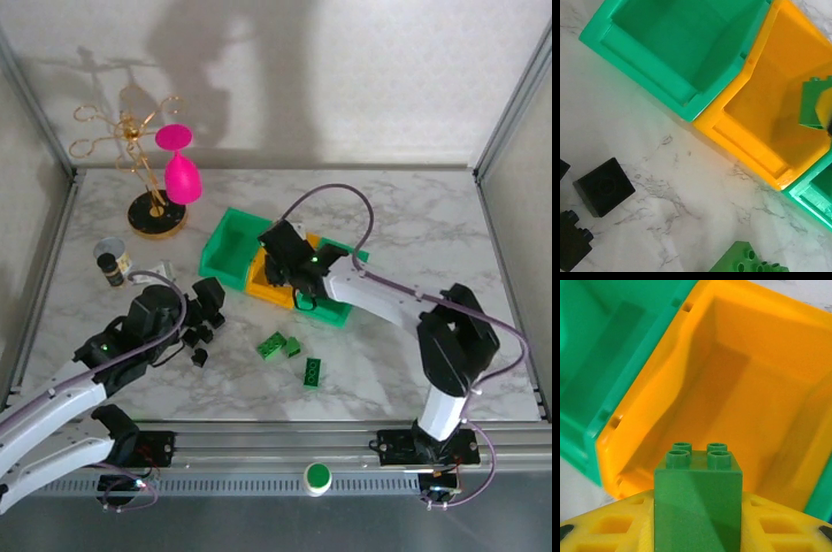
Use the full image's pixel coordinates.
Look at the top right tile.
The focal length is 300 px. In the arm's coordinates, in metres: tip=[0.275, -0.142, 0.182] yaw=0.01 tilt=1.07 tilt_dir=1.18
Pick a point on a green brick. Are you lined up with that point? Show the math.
Green brick: at (746, 264)
Going straight down, the gripper lands at: (573, 207)
Offset right in the image ~ 0.152 m
Offset up in the image ~ -0.042 m
Image right, in the arm's axes = (cos(yaw), sin(yaw)) = (cos(0.01), sin(0.01)) = (1.000, 0.010)
Image up, in the arm's axes = (-sin(yaw), cos(yaw)) = (-0.010, 1.000)
Move = offset right * image right + offset up * image up = 0.152 * (1.000, 0.010) + (-0.042) * (-0.010, 1.000) = (0.152, -0.040) m
Goal = tip + move = (0.275, -0.142) + (0.152, -0.040) = (0.427, -0.182) m
Distance to move = sqrt(0.152**2 + (-0.040)**2) = 0.157 m
Lined up (within 0.02 m)? 0.157 >= 0.02, so no
